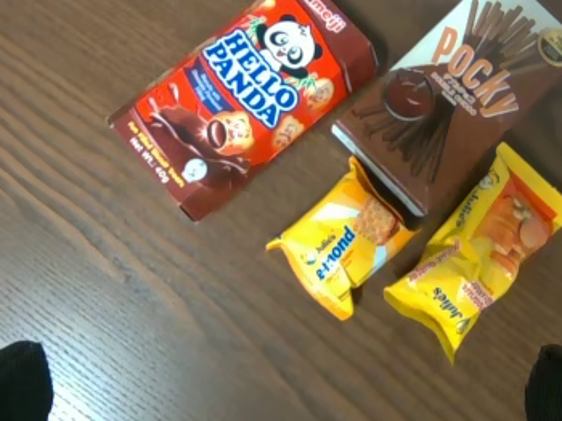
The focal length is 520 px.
> Sideways distance, fingertips to the Hello Panda box at pixel (246, 92)? [m]
0.021 m to the left
> How far does the TCP still need to travel forward to reach the level of the Hello Panda box at pixel (246, 92)? [m]
0.209 m
> Going 0.3 m along the direction the fingers point: short of the Pocky box at pixel (458, 90) still?
no
> Camera view: the Pocky box at pixel (458, 90) left or right of the gripper?
right
